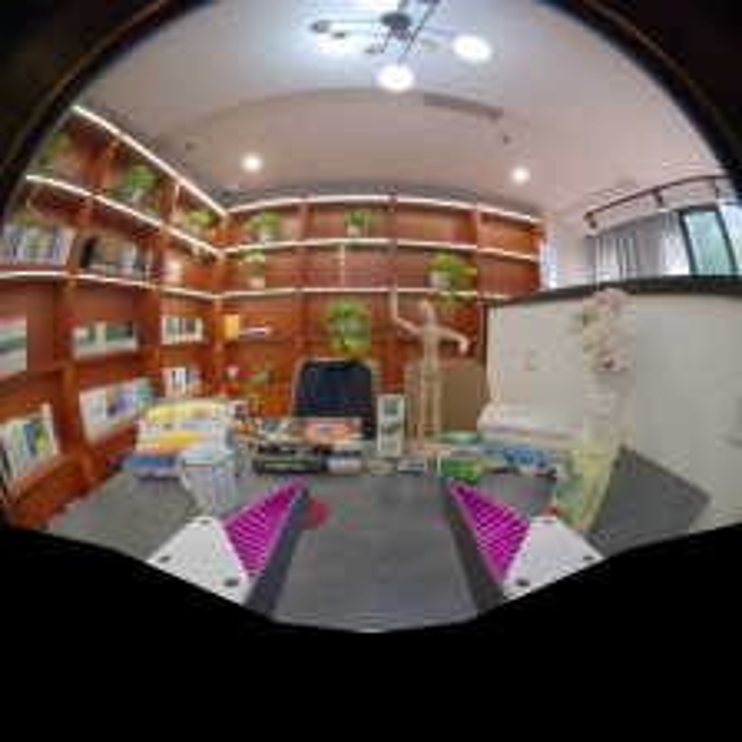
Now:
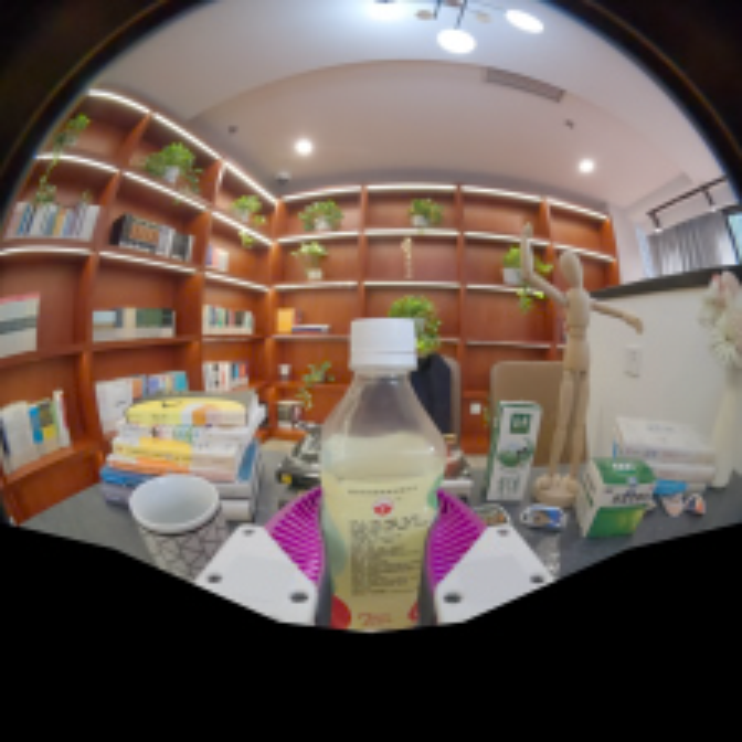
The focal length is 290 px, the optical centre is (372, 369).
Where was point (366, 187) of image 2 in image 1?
[306, 199]
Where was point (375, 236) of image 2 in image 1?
[314, 246]
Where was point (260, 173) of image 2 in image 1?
[210, 187]
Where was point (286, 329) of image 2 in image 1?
[233, 334]
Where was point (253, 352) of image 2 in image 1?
[204, 357]
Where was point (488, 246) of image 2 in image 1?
[418, 252]
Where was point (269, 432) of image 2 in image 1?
hidden
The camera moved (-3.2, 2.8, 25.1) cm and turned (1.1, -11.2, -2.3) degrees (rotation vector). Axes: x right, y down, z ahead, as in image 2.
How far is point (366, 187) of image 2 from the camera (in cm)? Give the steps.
Same point in image 1: (306, 199)
Lens distortion: too large to triangulate
Estimated depth ~ 207.0 cm
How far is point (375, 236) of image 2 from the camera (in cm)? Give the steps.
Same point in image 1: (314, 246)
Lens distortion: too large to triangulate
Estimated depth ~ 223.3 cm
